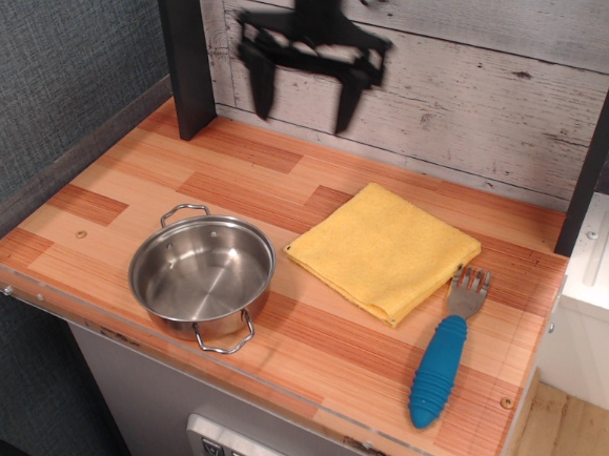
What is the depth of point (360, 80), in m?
0.413
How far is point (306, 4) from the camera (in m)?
0.388
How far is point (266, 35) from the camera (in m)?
0.420
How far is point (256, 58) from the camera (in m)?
0.415
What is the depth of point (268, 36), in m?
0.420
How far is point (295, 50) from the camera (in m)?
0.425
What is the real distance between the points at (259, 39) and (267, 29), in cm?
1.1
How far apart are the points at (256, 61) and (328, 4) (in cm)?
6.1
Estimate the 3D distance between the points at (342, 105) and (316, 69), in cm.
2.9
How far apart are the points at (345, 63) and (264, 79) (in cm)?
5.5
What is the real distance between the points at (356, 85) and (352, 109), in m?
0.018
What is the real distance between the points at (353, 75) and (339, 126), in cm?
4.1
